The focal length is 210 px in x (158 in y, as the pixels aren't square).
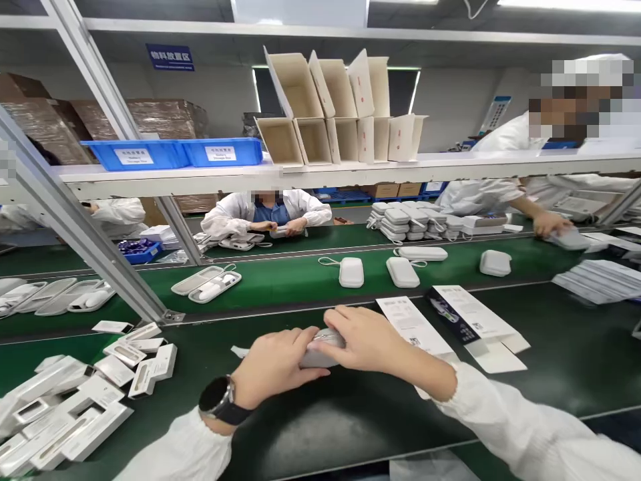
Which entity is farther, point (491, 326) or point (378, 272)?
point (378, 272)

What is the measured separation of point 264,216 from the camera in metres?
1.066

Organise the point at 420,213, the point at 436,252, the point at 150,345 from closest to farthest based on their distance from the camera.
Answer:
the point at 150,345
the point at 436,252
the point at 420,213

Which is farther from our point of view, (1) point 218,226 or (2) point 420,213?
(2) point 420,213

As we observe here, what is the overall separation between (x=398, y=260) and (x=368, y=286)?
199mm

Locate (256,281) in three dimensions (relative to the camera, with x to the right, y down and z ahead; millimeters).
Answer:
(-229, 196, 736)

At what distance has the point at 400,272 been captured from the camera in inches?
28.96

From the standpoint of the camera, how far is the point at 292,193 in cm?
105.1

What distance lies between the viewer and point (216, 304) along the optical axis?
63.6 cm

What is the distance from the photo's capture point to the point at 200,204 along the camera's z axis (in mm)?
2817

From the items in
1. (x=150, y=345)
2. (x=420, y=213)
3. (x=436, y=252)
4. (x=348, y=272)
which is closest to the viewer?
(x=150, y=345)

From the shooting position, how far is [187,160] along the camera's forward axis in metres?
0.368

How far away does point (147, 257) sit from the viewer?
0.844 m

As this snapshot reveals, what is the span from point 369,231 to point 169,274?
99.1 cm

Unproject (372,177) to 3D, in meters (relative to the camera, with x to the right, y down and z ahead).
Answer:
(0.104, -0.166, 0.421)

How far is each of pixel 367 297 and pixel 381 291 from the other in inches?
2.43

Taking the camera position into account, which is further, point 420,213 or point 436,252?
point 420,213

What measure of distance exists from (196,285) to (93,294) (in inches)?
12.31

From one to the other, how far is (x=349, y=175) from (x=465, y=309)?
534 millimetres

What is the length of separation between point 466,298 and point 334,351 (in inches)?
19.07

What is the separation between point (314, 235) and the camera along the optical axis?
1.271 meters

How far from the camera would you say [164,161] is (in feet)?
1.156

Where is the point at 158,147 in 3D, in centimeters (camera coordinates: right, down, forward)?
(-27.5, -20.9, 33.9)
